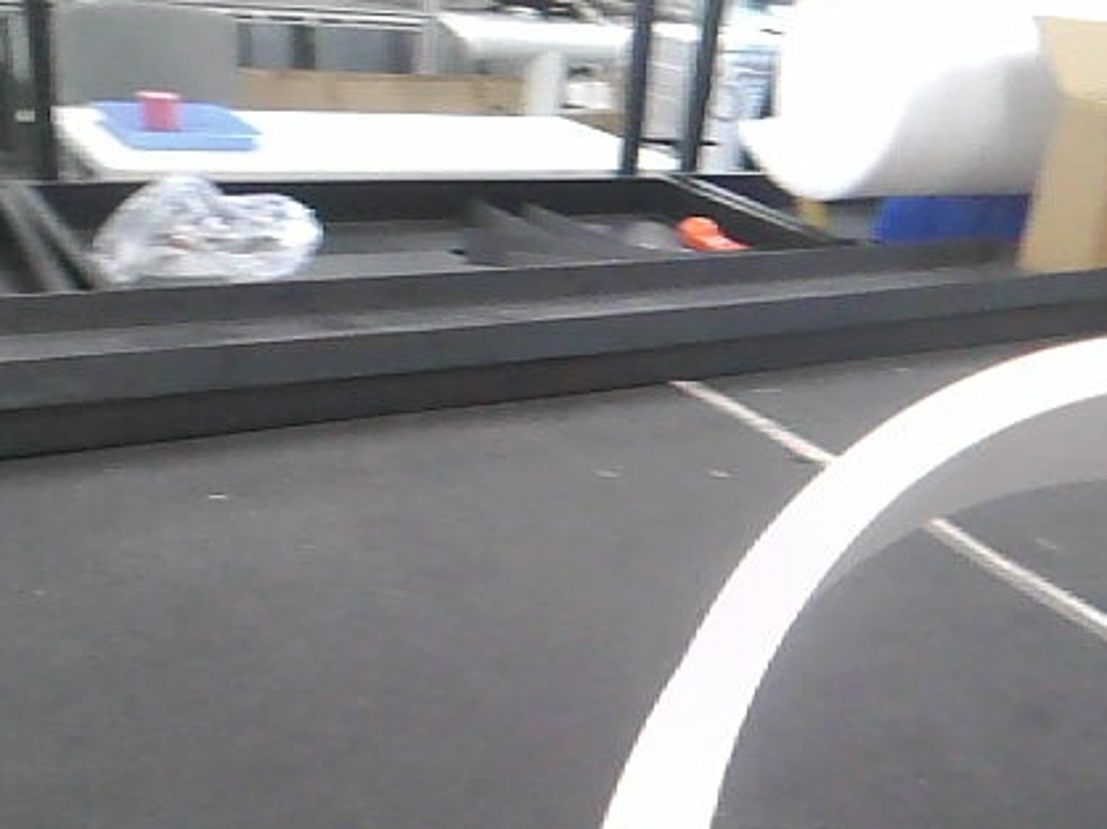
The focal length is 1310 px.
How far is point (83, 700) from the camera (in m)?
0.735
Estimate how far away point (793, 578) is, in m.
0.156
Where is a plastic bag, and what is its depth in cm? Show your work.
Pixel: (173, 226)
Edge pixels: (101, 230), (318, 225)
Span in pixels = √((318 − 101)² + (230 − 225)²) = 217 px
Actual span ≈ 26.4 cm
Depth = focal length × actual span ÷ span in pixels = 1310 × 26.4 ÷ 217 = 159.4 cm
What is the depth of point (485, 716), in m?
0.756
